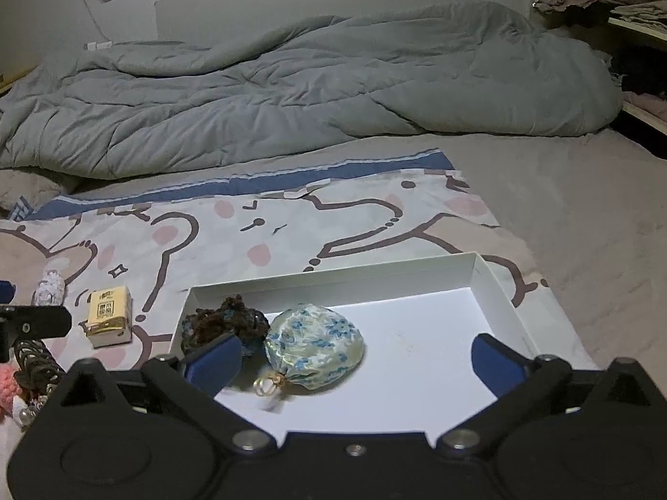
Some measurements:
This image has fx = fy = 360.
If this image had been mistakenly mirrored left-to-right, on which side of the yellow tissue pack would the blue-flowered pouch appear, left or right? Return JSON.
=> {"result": "left"}
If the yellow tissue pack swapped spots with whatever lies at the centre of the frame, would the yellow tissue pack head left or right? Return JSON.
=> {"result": "right"}
